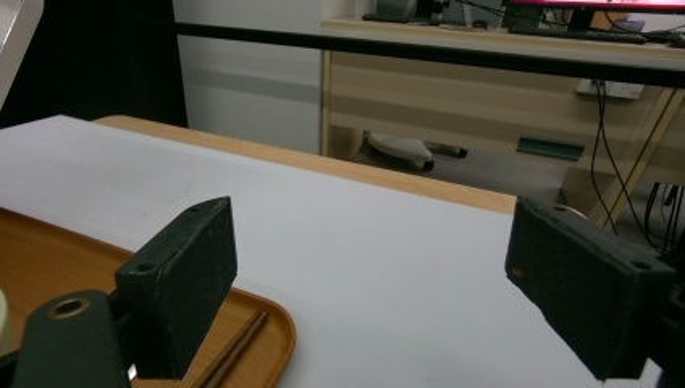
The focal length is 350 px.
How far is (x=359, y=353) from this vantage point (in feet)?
0.716

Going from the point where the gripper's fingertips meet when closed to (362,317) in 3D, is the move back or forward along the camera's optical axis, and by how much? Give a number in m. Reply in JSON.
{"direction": "forward", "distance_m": 0.132}

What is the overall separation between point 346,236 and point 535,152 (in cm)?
119.9

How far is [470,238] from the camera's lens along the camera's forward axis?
1.101ft

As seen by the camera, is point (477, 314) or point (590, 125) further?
point (590, 125)

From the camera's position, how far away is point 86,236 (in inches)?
11.22

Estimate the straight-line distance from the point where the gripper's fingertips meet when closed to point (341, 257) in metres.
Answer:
0.193

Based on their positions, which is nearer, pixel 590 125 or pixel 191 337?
pixel 191 337

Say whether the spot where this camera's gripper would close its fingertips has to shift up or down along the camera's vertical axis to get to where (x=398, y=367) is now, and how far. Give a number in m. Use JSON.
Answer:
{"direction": "down", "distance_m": 0.096}

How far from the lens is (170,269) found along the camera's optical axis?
66mm

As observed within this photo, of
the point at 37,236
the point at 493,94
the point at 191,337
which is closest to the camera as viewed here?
the point at 191,337

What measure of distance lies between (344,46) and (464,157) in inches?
49.89

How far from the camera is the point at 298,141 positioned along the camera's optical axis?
5.214ft

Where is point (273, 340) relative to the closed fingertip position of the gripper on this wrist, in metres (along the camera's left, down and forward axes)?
(0.051, 0.083, 0.108)

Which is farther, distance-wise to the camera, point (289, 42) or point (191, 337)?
point (289, 42)

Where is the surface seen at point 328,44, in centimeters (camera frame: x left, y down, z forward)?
(3.7, -45.5, 105.7)

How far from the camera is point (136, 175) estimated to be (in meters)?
0.411

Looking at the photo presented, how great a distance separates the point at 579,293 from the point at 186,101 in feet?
6.165

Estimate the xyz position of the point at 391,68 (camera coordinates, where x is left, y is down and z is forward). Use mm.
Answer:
(-193, -478, 1326)

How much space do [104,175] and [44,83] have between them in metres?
1.149

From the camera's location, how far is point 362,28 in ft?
4.207

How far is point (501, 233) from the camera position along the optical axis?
346 mm

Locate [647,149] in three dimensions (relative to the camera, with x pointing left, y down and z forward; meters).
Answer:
(-0.985, -0.146, 1.117)

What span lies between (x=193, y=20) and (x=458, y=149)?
157.5 cm

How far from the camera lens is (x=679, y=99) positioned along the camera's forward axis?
3.393ft

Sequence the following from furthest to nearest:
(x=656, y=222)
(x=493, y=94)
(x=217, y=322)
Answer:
(x=656, y=222)
(x=493, y=94)
(x=217, y=322)

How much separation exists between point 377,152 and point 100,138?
1662 millimetres
